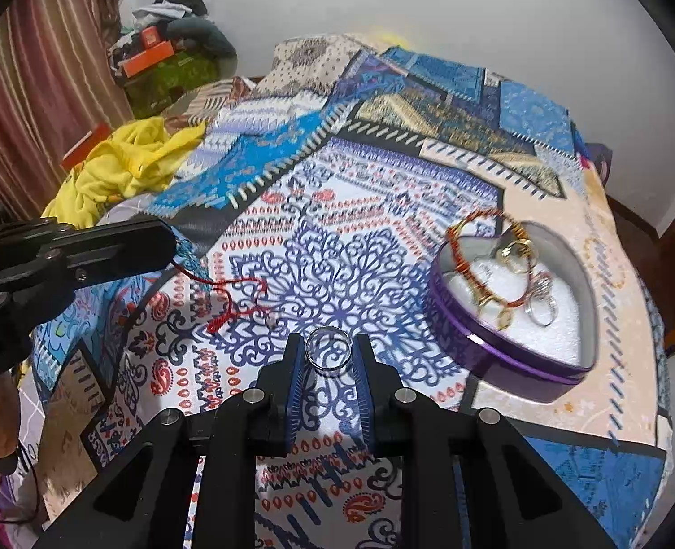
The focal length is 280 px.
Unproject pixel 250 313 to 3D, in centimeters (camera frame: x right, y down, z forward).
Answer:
(-4.5, 2.1, 14.0)

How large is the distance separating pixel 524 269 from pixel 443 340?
0.068 metres

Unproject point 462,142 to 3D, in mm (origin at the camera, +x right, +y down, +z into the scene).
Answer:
(126, -130, 235)

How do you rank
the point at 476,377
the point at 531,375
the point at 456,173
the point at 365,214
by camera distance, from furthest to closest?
the point at 456,173 > the point at 365,214 > the point at 476,377 > the point at 531,375

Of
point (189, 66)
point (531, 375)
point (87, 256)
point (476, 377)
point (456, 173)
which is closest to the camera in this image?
point (87, 256)

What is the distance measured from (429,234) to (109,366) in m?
0.226

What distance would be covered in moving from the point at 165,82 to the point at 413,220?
156.1cm

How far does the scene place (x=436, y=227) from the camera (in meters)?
0.188

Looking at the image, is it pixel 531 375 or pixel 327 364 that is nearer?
pixel 531 375

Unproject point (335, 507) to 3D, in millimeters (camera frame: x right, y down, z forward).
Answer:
(1, 98, 86)

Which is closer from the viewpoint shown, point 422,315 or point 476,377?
point 476,377

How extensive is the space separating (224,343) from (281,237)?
81 mm

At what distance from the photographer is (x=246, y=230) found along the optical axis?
0.170m

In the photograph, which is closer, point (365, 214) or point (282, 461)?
point (282, 461)

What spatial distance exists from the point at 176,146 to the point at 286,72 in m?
0.277

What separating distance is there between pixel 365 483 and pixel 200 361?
0.303 ft

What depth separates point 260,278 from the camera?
15.8cm

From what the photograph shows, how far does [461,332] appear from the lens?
0.114 m

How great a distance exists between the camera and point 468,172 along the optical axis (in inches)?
8.52

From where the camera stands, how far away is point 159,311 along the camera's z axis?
0.402 ft

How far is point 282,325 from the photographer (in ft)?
0.466

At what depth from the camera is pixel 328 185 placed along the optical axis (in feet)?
0.688

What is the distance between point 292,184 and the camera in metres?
0.201
